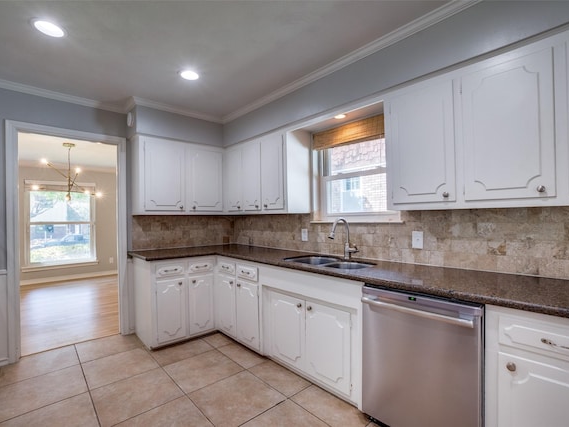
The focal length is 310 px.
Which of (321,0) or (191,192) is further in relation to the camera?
(191,192)

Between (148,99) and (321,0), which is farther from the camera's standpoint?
(148,99)

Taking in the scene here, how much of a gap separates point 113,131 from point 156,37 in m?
1.58

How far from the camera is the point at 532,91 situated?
4.95 feet

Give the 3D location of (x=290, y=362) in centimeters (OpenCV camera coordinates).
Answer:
(5, 118, 242)

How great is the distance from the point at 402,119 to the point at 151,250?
2.87 meters

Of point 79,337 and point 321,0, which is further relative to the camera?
point 79,337

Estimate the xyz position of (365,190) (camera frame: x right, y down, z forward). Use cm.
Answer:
(72, -20, 269)

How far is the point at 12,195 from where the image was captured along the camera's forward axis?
2.70 metres

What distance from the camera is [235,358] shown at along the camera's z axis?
2721 millimetres

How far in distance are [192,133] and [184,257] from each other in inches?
57.3

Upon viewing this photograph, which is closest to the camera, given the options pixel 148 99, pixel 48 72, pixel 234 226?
pixel 48 72

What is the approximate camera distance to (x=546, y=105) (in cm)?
147

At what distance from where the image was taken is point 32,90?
2795 mm

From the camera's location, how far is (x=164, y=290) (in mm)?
2942

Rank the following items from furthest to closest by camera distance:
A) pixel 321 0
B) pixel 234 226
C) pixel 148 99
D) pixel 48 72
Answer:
1. pixel 234 226
2. pixel 148 99
3. pixel 48 72
4. pixel 321 0

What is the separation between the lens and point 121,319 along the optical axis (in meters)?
3.32

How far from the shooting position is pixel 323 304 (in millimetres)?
2127

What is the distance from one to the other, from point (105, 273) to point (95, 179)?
2.07 metres

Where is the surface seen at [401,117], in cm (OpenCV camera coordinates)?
(78, -64, 202)

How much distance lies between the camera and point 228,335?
3.12m

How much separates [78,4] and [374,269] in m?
2.39

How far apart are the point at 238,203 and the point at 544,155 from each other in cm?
275
